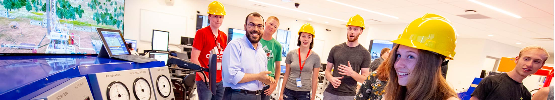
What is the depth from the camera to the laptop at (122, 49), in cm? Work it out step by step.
Edge pixels: (96, 28), (157, 60)
True span parallel to the image plane ~ 37.4 cm
Apparent span = sqrt((157 - 96)**2 + (60 - 28)**2) = 69 px
Focal length ~ 240 px
Depth = focal length * true span / apparent span = 240 * 37.4 / 69 = 130.1 cm
